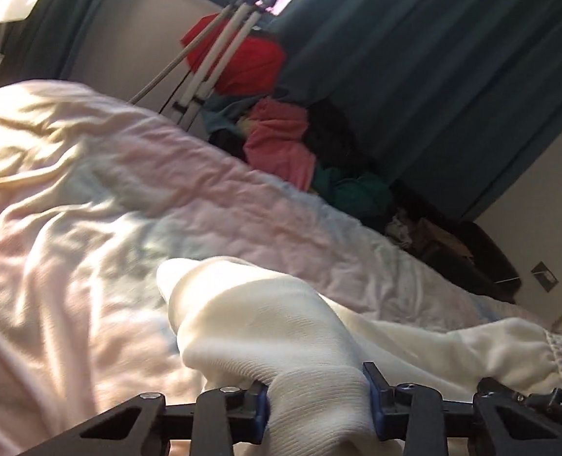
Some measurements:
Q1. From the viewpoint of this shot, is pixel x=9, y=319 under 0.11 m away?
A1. no

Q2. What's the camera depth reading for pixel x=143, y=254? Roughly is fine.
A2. 0.4 m

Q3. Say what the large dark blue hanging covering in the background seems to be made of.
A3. Fabric

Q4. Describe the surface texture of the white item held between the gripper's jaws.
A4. Finely ribbed

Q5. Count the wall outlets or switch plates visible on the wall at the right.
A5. One

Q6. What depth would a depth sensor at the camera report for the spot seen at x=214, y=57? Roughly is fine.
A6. 1.1 m

